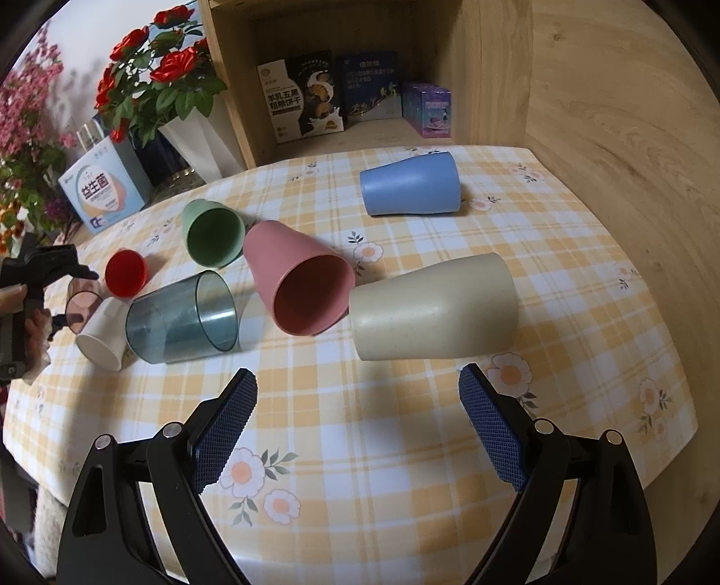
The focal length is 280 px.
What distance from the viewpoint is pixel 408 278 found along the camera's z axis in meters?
0.177

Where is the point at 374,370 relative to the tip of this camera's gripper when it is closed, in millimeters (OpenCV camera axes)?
(13, 16, 72)

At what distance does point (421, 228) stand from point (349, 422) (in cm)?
21.3

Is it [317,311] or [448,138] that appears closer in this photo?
[317,311]

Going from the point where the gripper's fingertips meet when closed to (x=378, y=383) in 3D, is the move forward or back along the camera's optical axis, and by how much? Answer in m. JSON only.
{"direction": "forward", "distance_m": 0.065}

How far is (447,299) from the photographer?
158mm

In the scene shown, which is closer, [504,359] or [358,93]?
[504,359]

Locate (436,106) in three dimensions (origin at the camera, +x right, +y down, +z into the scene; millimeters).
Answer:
(169, -400, 462)

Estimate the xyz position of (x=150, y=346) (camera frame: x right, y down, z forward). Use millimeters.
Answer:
(-172, 40, 185)

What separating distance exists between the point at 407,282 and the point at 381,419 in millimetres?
94

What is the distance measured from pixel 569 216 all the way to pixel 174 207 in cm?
66.6

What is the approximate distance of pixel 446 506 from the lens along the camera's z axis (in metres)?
0.134

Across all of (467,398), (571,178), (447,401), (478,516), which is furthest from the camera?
(571,178)

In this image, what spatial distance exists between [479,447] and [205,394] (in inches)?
8.49

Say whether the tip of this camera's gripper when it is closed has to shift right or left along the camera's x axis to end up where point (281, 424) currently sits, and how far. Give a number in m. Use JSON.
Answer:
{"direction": "left", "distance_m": 0.055}

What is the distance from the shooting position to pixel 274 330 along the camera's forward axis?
23.3cm

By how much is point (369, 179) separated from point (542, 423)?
27.2cm

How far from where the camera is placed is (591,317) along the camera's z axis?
198 mm

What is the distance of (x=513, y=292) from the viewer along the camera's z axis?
0.147 metres

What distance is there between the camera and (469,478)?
14.3cm

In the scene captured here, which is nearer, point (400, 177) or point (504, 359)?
point (504, 359)

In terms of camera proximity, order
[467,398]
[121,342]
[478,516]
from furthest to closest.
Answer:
[121,342] → [478,516] → [467,398]

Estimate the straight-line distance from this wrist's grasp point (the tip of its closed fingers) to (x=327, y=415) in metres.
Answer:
0.074

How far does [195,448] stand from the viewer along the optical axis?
2.48 inches

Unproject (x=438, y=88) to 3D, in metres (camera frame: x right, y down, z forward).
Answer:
(0.179, -0.452, 0.454)

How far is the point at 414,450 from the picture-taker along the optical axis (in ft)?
0.529

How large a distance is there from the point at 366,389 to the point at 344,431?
0.115 feet
